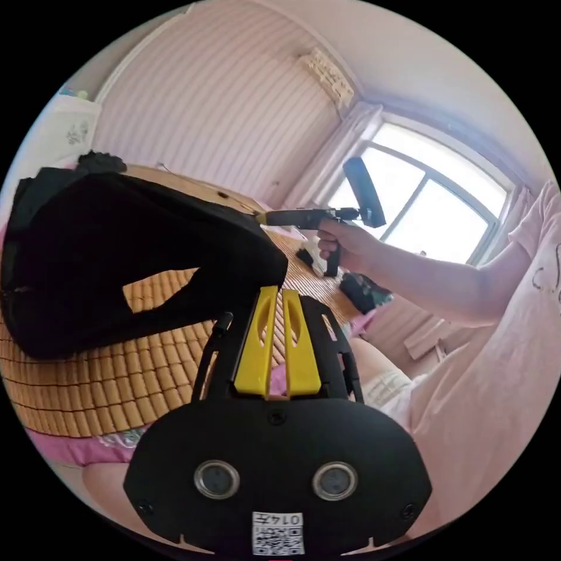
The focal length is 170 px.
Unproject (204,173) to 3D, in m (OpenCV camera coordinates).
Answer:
(-0.938, -1.317, 1.677)

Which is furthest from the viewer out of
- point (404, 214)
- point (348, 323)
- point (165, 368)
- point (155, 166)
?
point (404, 214)

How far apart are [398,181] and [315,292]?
221.1 cm

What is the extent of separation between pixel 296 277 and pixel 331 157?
7.282 feet

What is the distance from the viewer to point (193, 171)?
5.209ft

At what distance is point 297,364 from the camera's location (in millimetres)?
68

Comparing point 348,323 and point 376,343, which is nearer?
point 348,323

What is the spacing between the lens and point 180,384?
0.776 feet

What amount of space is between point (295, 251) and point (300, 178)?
1825mm

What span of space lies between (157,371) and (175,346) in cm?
6.8

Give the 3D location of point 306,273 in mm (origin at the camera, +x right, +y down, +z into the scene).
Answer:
(157, -42, 1013)

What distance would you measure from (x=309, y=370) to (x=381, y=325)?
2.229m

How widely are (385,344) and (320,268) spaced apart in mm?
1581

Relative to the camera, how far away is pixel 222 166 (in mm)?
1741

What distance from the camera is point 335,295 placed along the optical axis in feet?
3.280

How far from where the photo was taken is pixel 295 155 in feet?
6.843

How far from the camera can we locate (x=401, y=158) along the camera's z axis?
1613 mm

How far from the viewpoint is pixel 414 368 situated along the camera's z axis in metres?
1.285

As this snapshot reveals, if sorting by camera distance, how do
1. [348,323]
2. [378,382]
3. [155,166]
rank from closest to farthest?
1. [378,382]
2. [348,323]
3. [155,166]

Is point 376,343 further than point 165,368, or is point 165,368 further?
point 376,343

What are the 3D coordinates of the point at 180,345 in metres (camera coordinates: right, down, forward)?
(-0.211, 0.134, 0.297)

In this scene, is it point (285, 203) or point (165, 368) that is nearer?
point (165, 368)

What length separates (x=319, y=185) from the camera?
2305 millimetres
